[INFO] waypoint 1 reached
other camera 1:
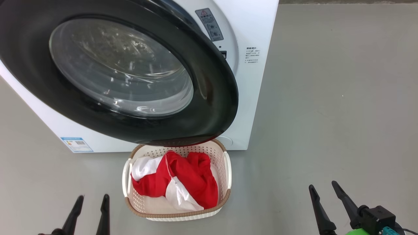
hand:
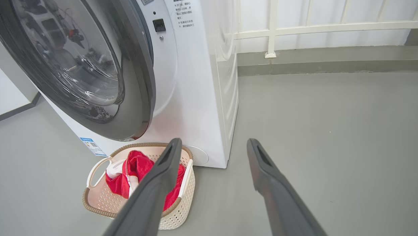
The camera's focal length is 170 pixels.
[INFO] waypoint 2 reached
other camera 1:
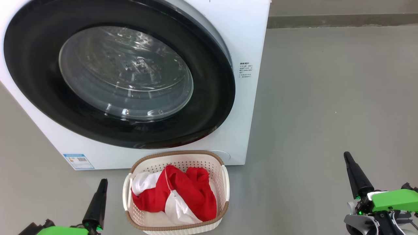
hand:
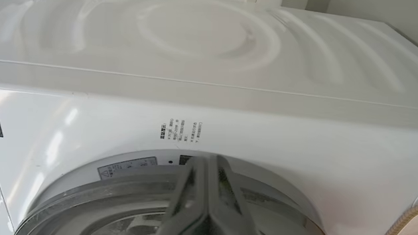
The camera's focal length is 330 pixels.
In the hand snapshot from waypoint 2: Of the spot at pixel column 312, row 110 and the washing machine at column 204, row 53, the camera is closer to the spot at pixel column 312, row 110.
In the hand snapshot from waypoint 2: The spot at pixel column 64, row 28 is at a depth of 482 millimetres.
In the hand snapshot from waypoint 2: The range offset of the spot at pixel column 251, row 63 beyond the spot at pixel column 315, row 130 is 83 millimetres.
